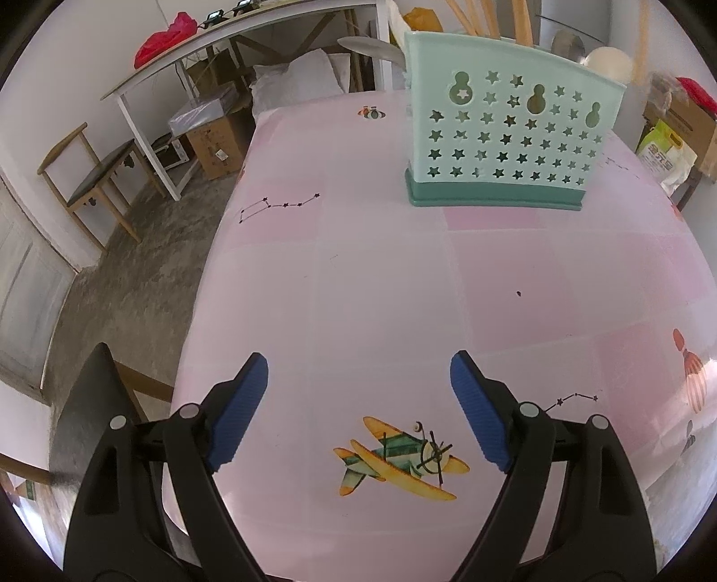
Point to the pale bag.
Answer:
(662,158)

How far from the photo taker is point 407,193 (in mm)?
230

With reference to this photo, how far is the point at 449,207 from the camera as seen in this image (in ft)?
0.710

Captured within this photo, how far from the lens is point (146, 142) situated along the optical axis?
83.3cm

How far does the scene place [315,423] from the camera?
13.9 centimetres

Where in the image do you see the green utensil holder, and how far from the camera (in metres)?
(507,148), 0.169 metres

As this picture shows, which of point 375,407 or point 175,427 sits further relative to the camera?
point 375,407

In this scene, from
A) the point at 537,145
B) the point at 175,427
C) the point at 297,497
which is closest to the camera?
the point at 175,427

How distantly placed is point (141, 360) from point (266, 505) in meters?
0.885

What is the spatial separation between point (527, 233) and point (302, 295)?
7.26 inches

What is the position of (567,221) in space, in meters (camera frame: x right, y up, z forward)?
(0.193, 0.060, 0.196)

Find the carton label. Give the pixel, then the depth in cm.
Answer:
[221,155], 106.6 cm

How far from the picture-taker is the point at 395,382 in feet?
0.485

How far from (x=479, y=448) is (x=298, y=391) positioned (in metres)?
0.109

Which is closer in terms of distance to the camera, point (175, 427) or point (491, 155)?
point (175, 427)

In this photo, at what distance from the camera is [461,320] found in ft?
0.533

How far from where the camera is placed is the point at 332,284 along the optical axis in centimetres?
18.8

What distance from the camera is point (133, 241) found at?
1.014m

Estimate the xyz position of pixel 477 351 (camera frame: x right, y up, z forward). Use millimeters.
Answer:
(71, -39, 150)

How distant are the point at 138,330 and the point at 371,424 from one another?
100.3 cm
